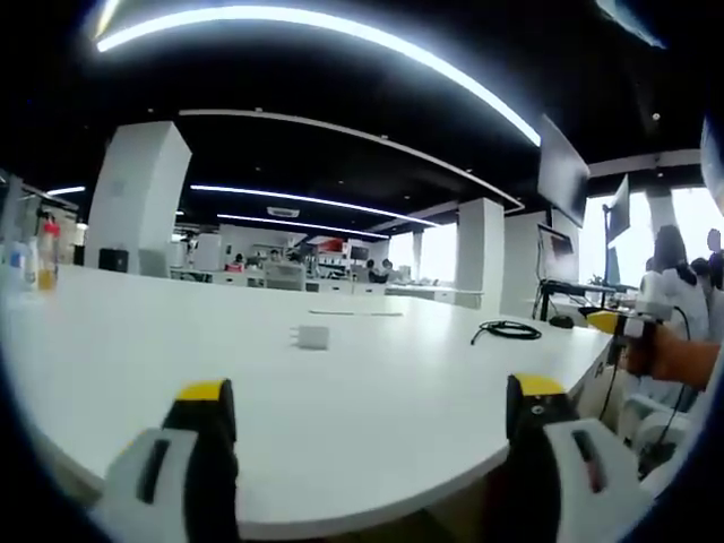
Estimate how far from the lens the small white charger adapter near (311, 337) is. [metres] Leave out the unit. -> 0.34
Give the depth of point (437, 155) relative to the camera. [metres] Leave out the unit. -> 3.29
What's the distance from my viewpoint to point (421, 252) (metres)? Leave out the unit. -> 6.08
